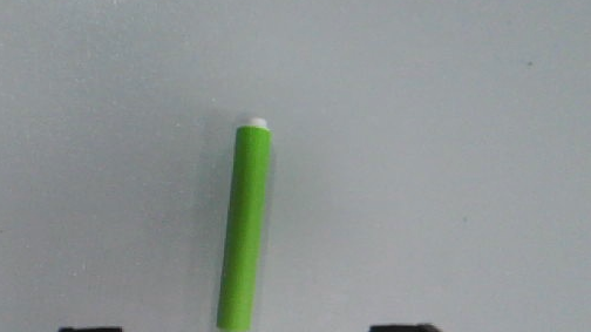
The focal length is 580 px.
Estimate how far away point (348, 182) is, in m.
0.275
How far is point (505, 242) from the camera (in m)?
0.273
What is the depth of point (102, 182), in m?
0.273
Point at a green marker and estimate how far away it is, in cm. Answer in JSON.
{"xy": [253, 135], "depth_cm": 26.3}
